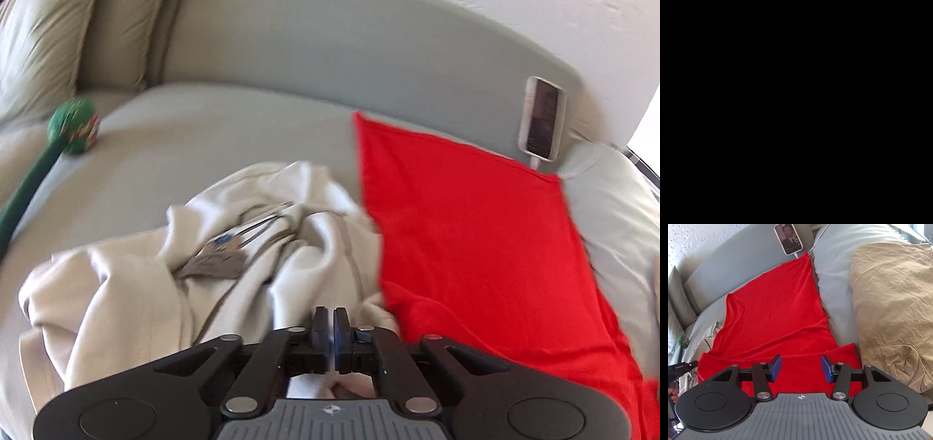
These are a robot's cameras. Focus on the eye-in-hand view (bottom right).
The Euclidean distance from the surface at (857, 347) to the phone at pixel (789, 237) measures 50 cm.
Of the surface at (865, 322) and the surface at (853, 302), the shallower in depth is the surface at (865, 322).
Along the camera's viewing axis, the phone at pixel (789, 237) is 43 cm out.
